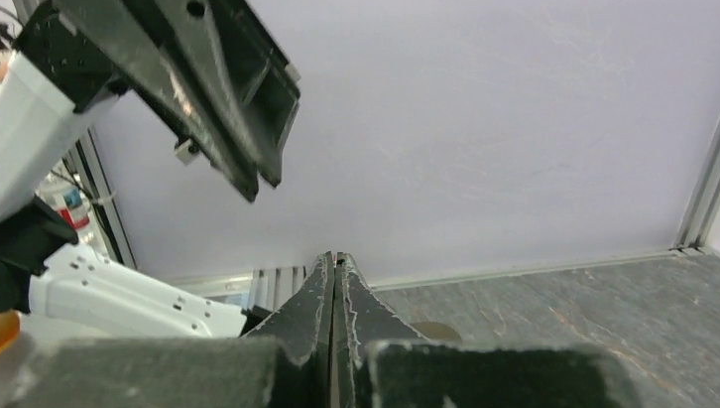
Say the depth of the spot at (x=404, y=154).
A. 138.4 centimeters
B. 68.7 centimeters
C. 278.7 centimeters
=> B
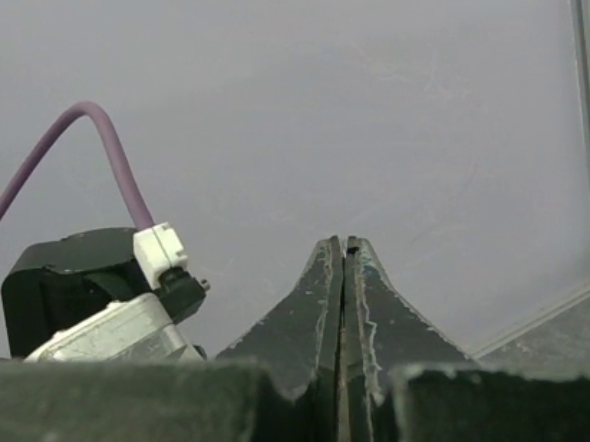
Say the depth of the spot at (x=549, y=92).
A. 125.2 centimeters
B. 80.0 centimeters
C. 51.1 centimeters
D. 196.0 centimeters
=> B
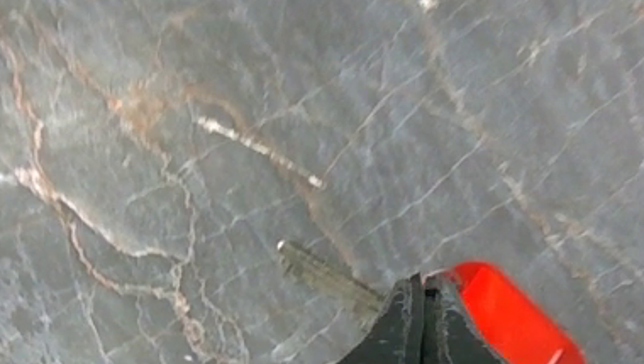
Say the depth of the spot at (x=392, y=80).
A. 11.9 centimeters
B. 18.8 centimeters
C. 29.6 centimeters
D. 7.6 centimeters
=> B
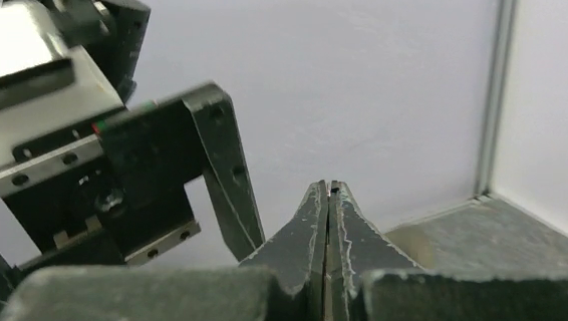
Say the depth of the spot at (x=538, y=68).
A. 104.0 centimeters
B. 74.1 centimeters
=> B
